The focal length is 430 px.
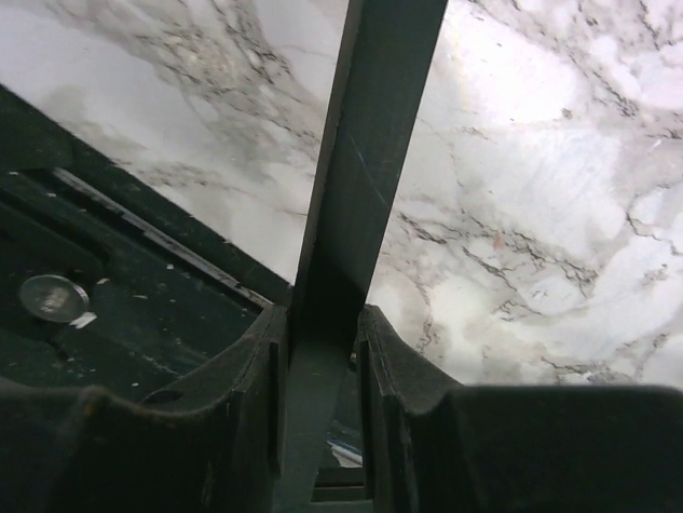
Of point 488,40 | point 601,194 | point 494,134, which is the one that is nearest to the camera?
point 488,40

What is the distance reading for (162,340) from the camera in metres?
0.237

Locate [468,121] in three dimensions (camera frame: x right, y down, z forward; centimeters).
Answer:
(5.5, -5.8, 18.2)

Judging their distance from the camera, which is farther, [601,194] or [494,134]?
[601,194]

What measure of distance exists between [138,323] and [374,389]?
188mm

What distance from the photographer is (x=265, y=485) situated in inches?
3.47

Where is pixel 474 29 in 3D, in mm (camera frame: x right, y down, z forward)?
(51, -87, 162)

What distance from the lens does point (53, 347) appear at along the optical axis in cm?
23.0

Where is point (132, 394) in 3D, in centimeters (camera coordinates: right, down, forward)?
(-12.7, 8.4, 25.6)

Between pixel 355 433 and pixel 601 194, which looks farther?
pixel 355 433

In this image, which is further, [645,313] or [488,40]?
[645,313]

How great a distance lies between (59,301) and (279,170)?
13.2 centimetres

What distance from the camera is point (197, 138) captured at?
177 millimetres

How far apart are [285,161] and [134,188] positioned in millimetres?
70

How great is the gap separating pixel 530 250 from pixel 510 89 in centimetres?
8.8

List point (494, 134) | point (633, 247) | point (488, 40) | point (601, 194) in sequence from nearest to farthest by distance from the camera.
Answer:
point (488, 40)
point (494, 134)
point (601, 194)
point (633, 247)

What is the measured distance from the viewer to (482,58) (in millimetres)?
169

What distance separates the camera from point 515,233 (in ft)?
0.715

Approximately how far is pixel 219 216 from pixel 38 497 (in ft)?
0.577

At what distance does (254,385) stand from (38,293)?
0.611 ft

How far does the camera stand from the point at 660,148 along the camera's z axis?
19.7 cm

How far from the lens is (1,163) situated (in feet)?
0.579

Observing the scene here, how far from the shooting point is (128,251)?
206mm
